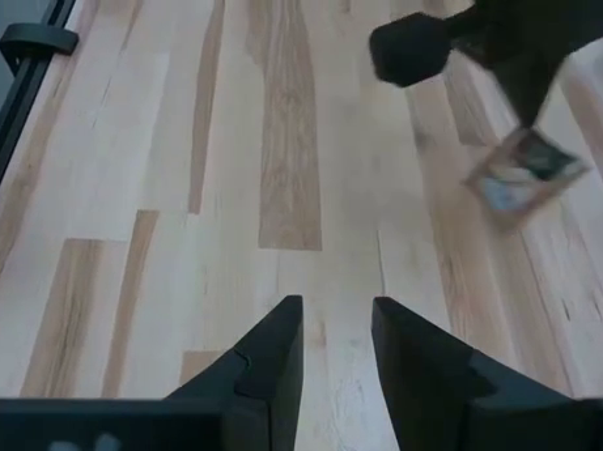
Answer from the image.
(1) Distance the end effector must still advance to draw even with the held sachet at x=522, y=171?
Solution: ~21.4 centimeters.
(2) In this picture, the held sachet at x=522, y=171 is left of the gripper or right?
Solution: Right.
